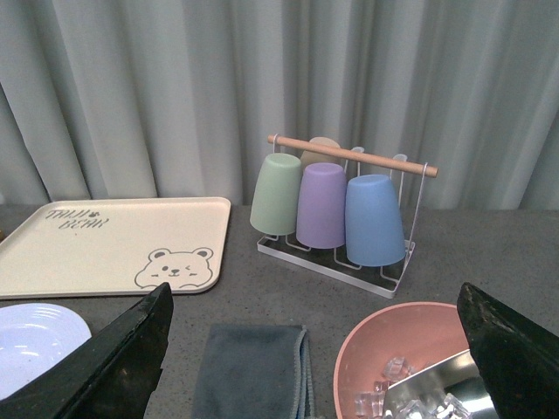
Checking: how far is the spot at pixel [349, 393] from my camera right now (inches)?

around 12.0 in

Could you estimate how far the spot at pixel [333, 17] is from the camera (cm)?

around 56.4 cm

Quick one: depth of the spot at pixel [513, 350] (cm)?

around 7.9 cm

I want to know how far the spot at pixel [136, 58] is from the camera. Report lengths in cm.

around 58.9 cm

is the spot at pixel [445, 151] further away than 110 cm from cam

no

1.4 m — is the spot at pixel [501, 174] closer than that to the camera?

yes

